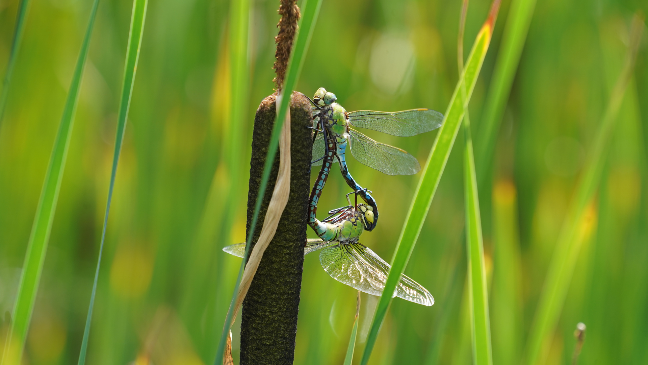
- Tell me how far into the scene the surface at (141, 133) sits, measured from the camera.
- Looks like 35.1 cm.
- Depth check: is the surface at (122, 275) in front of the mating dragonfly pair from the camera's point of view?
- No.
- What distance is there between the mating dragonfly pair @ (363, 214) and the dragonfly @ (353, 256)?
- Roughly 2.6 cm in a straight line.
